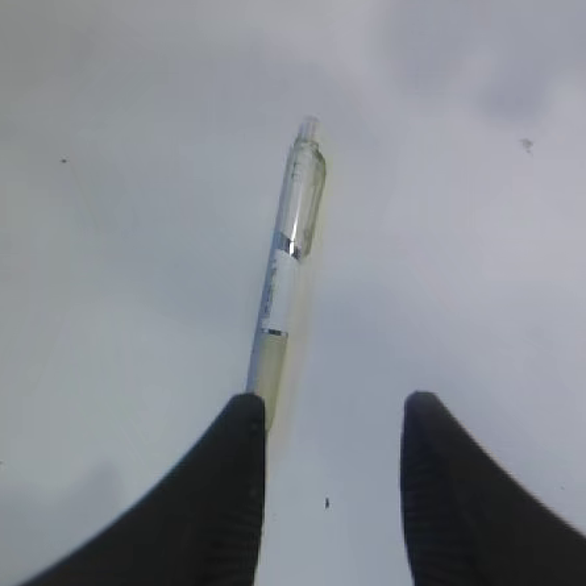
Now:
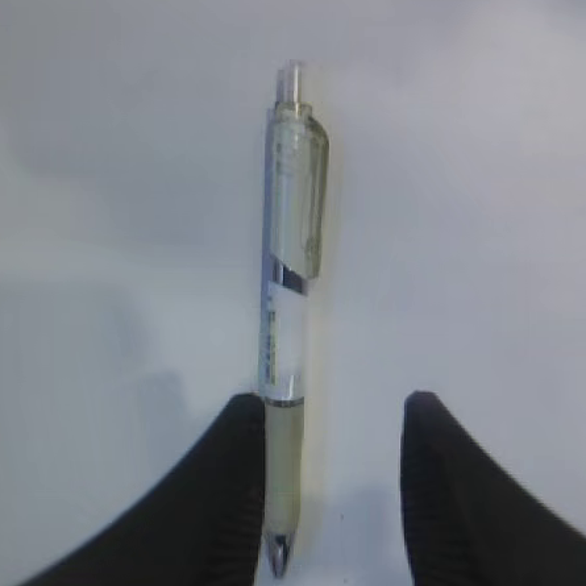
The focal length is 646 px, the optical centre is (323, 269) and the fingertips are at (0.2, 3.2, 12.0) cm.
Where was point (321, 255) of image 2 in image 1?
[312, 242]
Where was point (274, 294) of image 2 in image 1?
[279, 257]
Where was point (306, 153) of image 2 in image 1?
[312, 172]
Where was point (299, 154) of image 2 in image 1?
[308, 171]
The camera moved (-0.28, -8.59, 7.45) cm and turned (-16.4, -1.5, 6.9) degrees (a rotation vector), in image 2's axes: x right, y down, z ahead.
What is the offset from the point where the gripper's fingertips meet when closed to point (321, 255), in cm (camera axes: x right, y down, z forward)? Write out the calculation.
Match in image 1: (312, 242)
Lens distortion: small
Without the rotation = (312, 242) rotated by (16.4, 1.5, -6.9) degrees = (314, 50)
Shift in y = 50 - 255 = -205 px
Pixels from centre = 50 - 269 = -219 px
Depth = (focal length * move down - pixels from centre * move ahead) / shift = (646 * (-8.59) - (-219) * 7.45) / (-205) = (-5549.14 - (-1631.55)) / (-205) = -3917.59 / (-205) = 19.1 cm
Right of the camera = (x - centre x) * depth / focal length = (321 - 323) * 19.1 / 646 = -0.1 cm
Down from the camera = (y - centre y) * depth / focal length = (255 - 269) * 19.1 / 646 = -0.4 cm
Offset = (right, down, depth) - fingertips = (-0.1, -0.4, 19.1) - (0.2, 3.2, 12.0) = (-0.3, -3.6, 7.1) cm
Would closing now pinch that exact spot? no
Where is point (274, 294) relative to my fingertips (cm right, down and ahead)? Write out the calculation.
Match in image 1: (279, 257)
Lens distortion: small
Without the rotation = (279, 257) rotated by (16.4, 1.5, -6.9) degrees = (282, 71)
Shift in y = 71 - 294 = -223 px
Pixels from centre = 71 - 269 = -198 px
Depth = (focal length * move down - pixels from centre * move ahead) / shift = (646 * (-8.59) - (-198) * 7.45) / (-223) = (-5549.14 - (-1475.1)) / (-223) = -4074.04 / (-223) = 18.3 cm
Right of the camera = (x - centre x) * depth / focal length = (274 - 323) * 18.3 / 646 = -1.4 cm
Down from the camera = (y - centre y) * depth / focal length = (294 - 269) * 18.3 / 646 = 0.7 cm
Offset = (right, down, depth) - fingertips = (-1.4, 0.7, 18.3) - (0.2, 3.2, 12.0) = (-1.6, -2.5, 6.3) cm
Would closing now pinch that exact spot? no
